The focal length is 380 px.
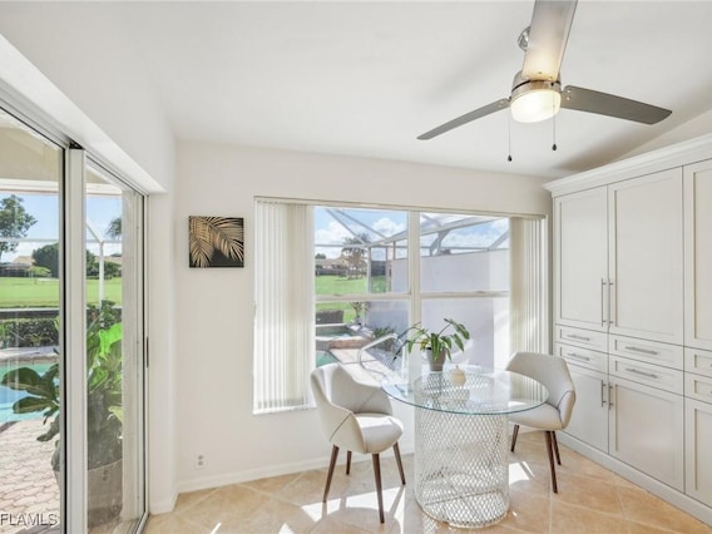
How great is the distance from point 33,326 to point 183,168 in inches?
66.0

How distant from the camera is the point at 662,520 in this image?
88.3 inches

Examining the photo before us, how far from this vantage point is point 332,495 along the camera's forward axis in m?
2.54

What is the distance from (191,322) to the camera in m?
2.65

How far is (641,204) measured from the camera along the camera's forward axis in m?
2.61

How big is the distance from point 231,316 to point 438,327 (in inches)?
68.3

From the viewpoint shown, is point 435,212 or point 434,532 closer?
point 434,532

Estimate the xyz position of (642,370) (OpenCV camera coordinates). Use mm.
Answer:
(1996, 720, 2599)

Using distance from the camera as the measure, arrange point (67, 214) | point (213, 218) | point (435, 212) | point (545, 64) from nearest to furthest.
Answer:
point (545, 64), point (67, 214), point (213, 218), point (435, 212)

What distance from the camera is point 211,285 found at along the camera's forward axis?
2677mm

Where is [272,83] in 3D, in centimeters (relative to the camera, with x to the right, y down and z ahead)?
(-45, -99, 209)

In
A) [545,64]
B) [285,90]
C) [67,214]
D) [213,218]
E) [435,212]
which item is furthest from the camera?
[435,212]

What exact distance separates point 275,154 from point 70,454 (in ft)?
6.88

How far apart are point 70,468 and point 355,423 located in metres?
1.31

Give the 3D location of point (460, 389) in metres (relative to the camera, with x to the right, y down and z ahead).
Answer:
(0.66, 0.76, 2.38)

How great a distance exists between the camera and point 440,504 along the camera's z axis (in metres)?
2.32

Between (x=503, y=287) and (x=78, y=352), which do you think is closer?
(x=78, y=352)

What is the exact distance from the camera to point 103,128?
1.35 meters

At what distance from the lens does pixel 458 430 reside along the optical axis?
236 cm

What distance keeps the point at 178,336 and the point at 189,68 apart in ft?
5.40

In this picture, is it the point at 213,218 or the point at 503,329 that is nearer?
the point at 213,218

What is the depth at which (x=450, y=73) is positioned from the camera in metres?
2.02

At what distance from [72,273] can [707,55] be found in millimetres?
3190
